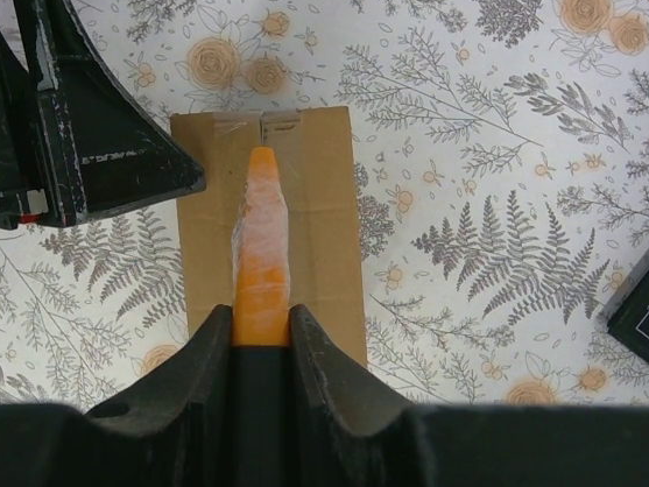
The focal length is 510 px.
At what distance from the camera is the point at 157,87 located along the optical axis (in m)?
0.370

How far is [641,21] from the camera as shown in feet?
1.381

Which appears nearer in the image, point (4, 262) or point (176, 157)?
point (176, 157)

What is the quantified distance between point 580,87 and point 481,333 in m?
0.206

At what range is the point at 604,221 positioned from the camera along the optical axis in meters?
0.424

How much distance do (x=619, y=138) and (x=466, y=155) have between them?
12.2cm

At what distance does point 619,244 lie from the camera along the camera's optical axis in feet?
1.401

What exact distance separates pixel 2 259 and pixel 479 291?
1.220 ft

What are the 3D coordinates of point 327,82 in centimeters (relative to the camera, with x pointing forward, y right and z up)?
(38.8, 0.1, 12.3)

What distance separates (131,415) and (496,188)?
1.262ft

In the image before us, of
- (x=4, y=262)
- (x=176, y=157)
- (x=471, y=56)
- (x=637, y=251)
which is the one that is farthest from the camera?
(x=637, y=251)

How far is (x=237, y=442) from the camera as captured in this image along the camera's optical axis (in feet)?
0.343

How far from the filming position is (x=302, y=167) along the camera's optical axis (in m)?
0.268

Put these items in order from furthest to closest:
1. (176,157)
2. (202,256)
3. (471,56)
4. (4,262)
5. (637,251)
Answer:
(637,251), (471,56), (4,262), (202,256), (176,157)

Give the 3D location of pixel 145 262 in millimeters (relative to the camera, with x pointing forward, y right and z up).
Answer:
(374, -138, -15)

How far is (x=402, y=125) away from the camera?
398 mm

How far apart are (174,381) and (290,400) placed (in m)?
0.036

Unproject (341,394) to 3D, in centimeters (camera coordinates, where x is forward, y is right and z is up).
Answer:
(8.2, 0.3, -2.4)

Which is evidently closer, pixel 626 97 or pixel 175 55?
pixel 175 55

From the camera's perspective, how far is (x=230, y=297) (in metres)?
0.264

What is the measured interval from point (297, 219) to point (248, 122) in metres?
0.056

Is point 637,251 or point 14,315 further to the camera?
point 637,251

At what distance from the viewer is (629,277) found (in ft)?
1.411
